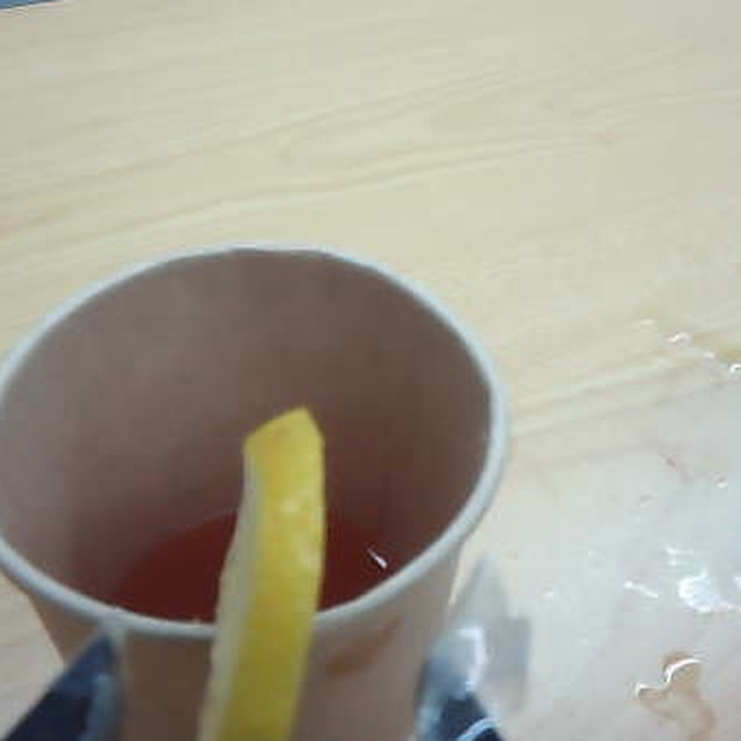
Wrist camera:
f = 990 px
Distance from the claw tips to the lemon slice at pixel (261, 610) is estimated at 12 mm.
